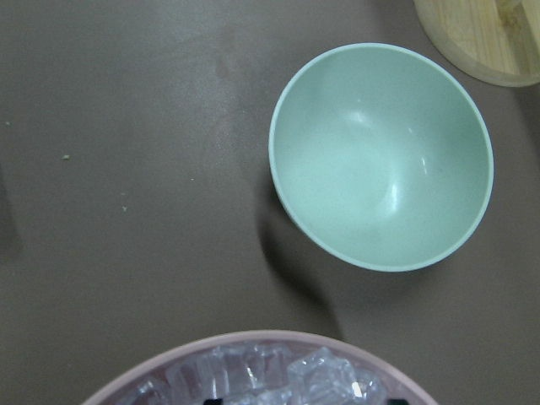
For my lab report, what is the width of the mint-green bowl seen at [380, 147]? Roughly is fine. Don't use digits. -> one hundred thirty-four millimetres
